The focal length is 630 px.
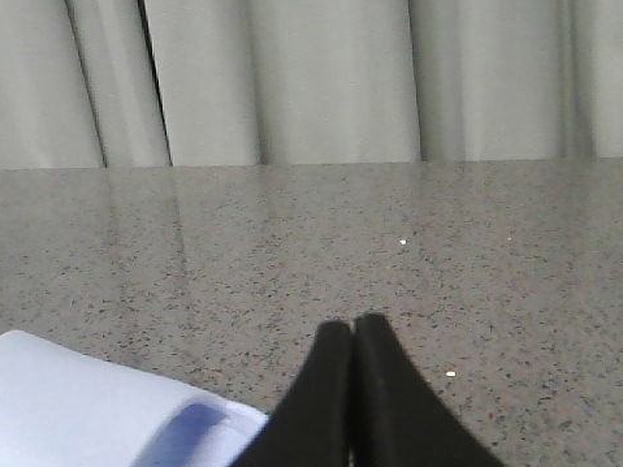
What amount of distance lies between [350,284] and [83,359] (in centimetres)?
17.4

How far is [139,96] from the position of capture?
0.652 meters

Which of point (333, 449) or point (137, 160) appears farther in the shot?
point (137, 160)

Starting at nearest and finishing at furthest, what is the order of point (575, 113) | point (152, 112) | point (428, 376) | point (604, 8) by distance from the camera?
point (428, 376) → point (604, 8) → point (575, 113) → point (152, 112)

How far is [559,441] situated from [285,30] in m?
0.491

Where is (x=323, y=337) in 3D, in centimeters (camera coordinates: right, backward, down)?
(0.2, -10.6, 1.7)

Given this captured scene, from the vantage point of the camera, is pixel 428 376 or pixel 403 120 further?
pixel 403 120

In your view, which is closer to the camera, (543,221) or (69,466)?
(69,466)

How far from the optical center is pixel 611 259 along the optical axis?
1.270 ft

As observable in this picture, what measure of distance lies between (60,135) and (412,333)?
505mm

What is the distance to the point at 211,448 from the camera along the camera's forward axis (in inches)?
9.60

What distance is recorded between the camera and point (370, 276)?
1.301ft

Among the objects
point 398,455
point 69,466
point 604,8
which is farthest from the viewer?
point 604,8

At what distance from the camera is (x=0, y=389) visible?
22.6cm

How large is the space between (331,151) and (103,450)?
474 mm

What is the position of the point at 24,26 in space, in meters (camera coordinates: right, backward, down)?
(-0.289, -0.656, -0.209)

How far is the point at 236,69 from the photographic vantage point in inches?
24.70

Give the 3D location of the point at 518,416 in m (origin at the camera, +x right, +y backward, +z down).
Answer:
(0.085, -0.264, 0.075)

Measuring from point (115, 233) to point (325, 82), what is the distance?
10.05 inches

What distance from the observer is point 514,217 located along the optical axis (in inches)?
18.24

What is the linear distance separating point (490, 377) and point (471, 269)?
0.111 m

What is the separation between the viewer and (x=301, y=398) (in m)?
0.087

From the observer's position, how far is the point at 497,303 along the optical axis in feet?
1.148
